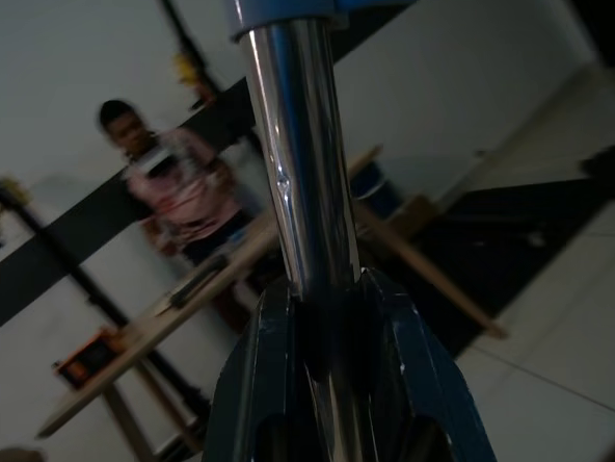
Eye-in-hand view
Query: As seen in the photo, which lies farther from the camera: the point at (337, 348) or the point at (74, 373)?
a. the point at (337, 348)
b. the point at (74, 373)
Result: b
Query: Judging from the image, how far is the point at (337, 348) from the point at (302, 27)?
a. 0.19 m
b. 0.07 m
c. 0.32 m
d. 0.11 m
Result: b
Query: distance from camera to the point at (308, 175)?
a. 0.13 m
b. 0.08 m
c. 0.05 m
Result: b
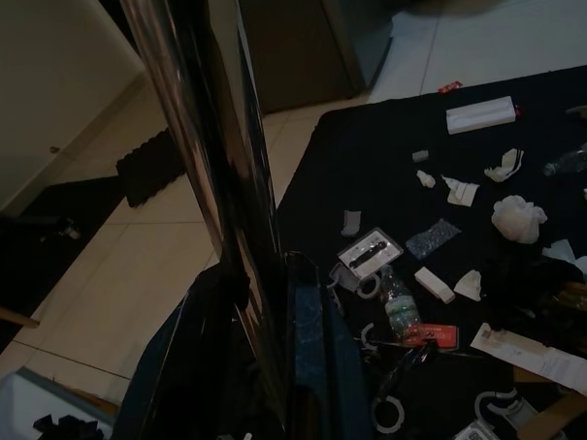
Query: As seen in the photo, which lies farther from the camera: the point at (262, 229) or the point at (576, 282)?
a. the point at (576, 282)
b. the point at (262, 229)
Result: a
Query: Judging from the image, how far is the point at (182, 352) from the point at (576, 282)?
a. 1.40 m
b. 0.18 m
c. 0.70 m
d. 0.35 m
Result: c
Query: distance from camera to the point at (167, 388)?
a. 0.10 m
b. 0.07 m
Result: b
